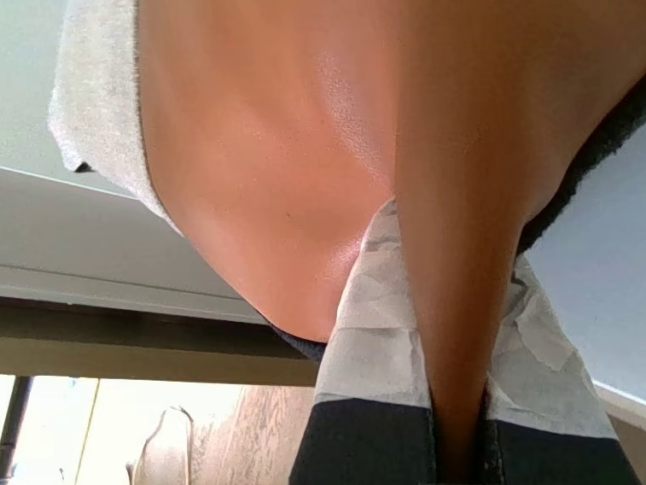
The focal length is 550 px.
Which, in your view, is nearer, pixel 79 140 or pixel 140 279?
pixel 79 140

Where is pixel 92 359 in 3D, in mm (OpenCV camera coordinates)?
(-271, 138, 690)

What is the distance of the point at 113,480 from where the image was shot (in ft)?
7.591

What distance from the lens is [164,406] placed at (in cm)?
199.2

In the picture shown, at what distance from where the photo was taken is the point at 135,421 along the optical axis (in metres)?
2.219

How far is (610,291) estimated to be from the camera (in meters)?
0.593

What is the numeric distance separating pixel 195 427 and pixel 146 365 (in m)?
1.106

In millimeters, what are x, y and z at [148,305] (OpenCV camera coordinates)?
(-175, 63, 585)

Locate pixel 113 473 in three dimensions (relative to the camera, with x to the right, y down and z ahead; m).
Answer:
(-0.838, 0.934, 2.333)

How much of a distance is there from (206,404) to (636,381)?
1.377m

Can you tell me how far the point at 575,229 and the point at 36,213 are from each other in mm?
569

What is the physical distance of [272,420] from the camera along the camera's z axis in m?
1.351

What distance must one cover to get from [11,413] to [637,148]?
4.028 meters

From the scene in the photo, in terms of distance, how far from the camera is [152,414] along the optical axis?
208.1 centimetres

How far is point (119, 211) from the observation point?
557mm

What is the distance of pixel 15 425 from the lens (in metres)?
3.675

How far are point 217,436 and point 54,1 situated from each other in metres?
1.352

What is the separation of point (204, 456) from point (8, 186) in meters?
1.331

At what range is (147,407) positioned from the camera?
2128 mm

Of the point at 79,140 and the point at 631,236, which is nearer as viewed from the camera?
the point at 79,140
